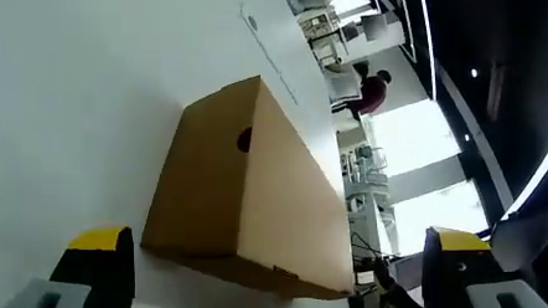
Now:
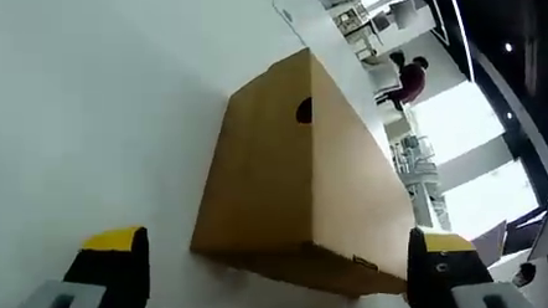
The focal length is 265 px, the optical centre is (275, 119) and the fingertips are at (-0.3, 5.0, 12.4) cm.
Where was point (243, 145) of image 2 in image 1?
[190, 159]
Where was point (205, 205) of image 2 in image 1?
[154, 207]
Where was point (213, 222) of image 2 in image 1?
[160, 224]
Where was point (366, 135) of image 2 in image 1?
[305, 159]
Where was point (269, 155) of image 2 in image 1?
[211, 173]
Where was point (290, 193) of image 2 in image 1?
[223, 209]
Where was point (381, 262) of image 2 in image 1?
[303, 272]
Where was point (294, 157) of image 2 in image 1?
[230, 178]
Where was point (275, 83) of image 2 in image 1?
[222, 108]
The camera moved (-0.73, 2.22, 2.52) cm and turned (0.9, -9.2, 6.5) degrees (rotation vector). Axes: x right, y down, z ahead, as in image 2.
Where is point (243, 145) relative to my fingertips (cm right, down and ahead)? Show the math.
Match in image 1: (190, 159)
Lens distortion: too large to triangulate
Depth ~ 18.5 cm
Right of the camera = (x - centre x) * depth / focal length = (243 - 275) * 18.5 / 265 = -2.2 cm
Down from the camera = (y - centre y) * depth / focal length = (145 - 119) * 18.5 / 265 = 1.8 cm
From the fingertips = (right, down, depth) - fingertips = (-2.2, 1.8, 18.5) - (-0.3, 5.0, 12.4) = (-1.9, -3.2, 6.1) cm
Would closing now pinch that exact spot? no
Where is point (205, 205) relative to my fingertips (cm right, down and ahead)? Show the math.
Match in image 1: (154, 207)
Lens distortion: too large to triangulate
Depth ~ 17.3 cm
Right of the camera ~ -4.9 cm
Down from the camera ~ 6.0 cm
From the fingertips = (right, down, depth) - fingertips = (-4.9, 6.0, 17.3) - (-0.3, 5.0, 12.4) = (-4.6, 1.0, 4.9) cm
Would closing now pinch that exact spot? no
